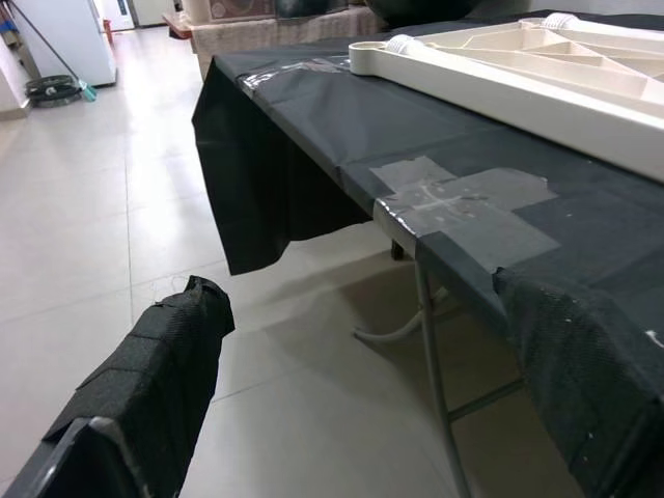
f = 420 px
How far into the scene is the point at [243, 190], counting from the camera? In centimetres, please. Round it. 95 cm.
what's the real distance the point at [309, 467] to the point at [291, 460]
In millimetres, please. Estimated: 42 mm.
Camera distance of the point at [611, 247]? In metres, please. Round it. Close to 0.25 m.
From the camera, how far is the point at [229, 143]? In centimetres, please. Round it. 88 cm from the camera.
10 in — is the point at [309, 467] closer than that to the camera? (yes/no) No.
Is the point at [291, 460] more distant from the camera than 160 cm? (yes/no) No.
